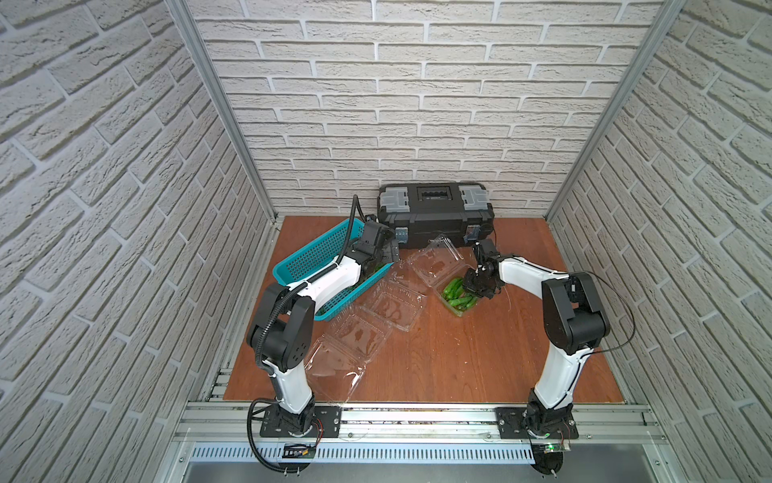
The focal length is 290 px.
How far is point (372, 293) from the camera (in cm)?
95.0
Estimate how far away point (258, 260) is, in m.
1.147
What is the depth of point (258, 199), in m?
1.164
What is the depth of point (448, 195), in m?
1.056
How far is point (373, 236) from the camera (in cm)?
71.7
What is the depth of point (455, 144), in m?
1.024
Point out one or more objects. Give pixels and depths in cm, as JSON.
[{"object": "clear clamshell container with peppers", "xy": [341, 354], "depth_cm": 83.4}]
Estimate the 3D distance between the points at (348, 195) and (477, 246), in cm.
59.3
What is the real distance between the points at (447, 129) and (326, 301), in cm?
71.4
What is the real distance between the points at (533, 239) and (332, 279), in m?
0.908
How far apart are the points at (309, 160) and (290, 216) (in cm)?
27.5
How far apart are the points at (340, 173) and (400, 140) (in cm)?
27.1
